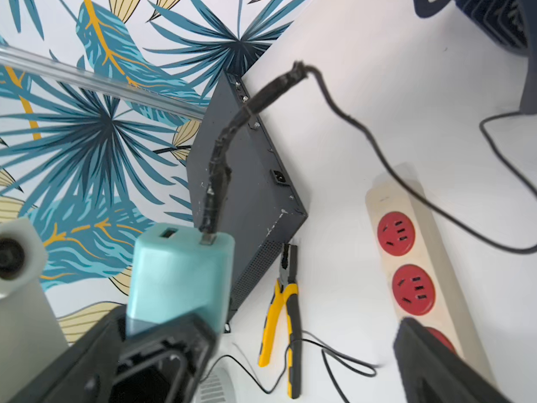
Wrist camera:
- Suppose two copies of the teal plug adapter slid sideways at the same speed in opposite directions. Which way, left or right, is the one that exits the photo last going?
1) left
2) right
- 2) right
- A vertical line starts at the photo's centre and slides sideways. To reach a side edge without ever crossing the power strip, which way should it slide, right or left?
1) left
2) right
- 1) left
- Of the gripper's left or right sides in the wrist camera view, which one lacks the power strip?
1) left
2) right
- 1) left
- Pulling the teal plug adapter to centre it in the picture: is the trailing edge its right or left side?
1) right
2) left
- 2) left
